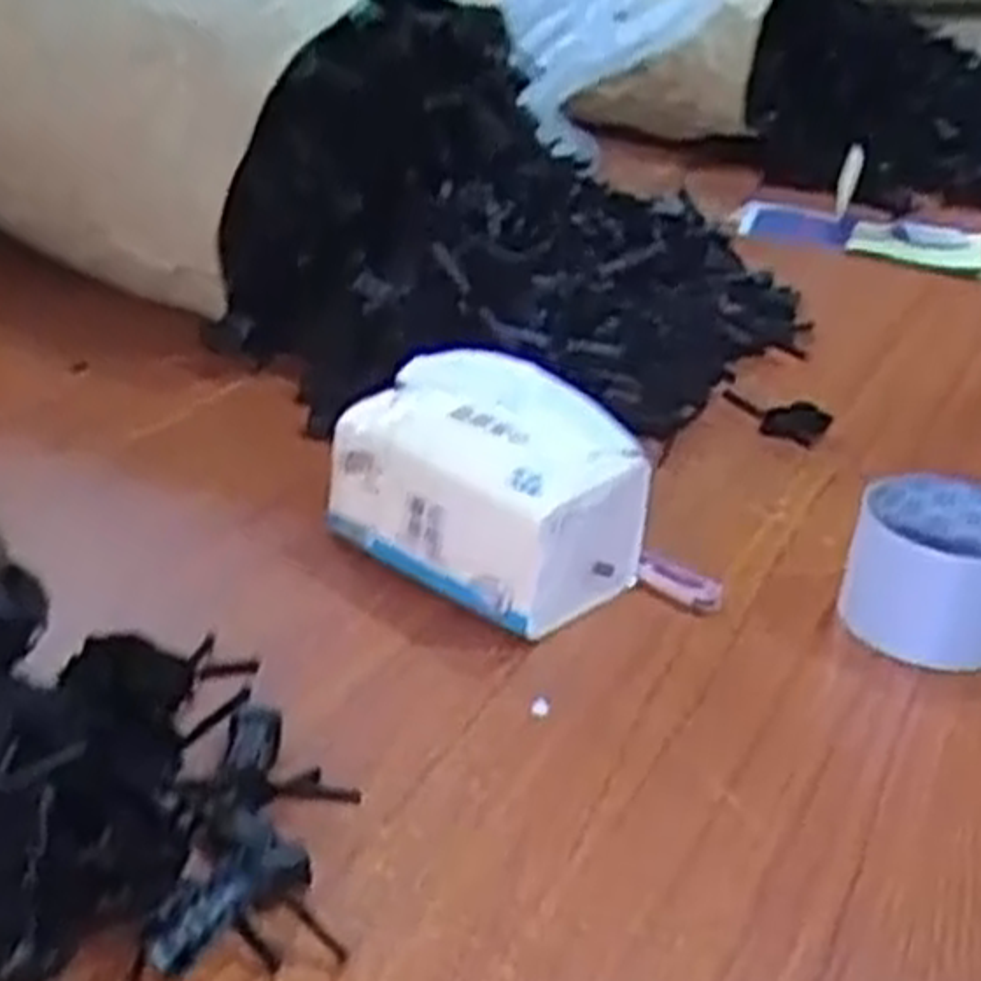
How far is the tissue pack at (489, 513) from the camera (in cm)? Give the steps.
Opposite edges: (339, 417), (637, 577)
Real span ≈ 16.6 cm
Span in pixels = sqrt((637 - 339)^2 + (577 - 417)^2) = 338 px
Focal length ≈ 1330 px
Distance = focal length * real span / span in pixels = 1330 * 16.6 / 338 = 65.3 cm
